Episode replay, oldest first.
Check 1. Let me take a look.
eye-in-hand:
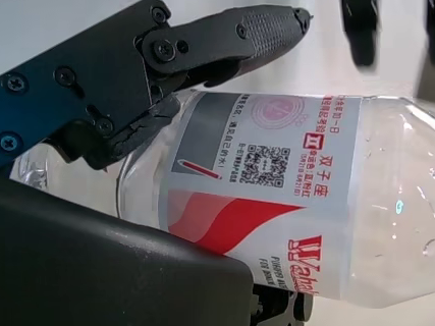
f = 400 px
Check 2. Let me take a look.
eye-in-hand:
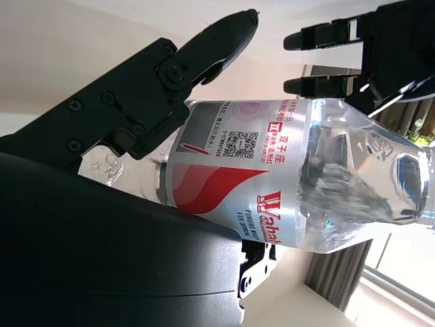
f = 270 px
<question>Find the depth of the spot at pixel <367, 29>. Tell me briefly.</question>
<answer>Roughly 22.6 cm.</answer>
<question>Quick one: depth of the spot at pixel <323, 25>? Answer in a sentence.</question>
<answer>The depth is 27.0 cm.</answer>
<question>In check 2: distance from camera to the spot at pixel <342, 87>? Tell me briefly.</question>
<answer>Approximately 27.1 cm.</answer>
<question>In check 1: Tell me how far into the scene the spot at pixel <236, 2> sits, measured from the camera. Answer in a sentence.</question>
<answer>The spot at pixel <236, 2> sits about 21.0 cm away.</answer>
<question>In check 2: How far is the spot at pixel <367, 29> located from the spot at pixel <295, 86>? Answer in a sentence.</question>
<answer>It's about 9.7 cm.</answer>
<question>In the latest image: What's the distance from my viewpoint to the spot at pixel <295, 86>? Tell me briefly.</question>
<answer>Looks like 31.2 cm.</answer>
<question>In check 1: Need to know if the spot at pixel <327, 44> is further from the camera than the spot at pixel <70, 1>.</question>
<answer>yes</answer>
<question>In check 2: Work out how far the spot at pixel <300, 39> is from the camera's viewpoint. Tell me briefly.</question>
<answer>About 29.2 cm from the camera.</answer>
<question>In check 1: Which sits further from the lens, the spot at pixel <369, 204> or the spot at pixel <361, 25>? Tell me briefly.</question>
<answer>The spot at pixel <361, 25>, by depth.</answer>
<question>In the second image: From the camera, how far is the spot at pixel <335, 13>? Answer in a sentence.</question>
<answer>I'd say 28.0 cm.</answer>
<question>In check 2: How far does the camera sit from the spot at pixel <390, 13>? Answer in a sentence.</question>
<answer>It's about 21.1 cm away.</answer>
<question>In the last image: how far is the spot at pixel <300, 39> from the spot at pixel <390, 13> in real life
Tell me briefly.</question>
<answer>Best guess: 9.6 cm.</answer>
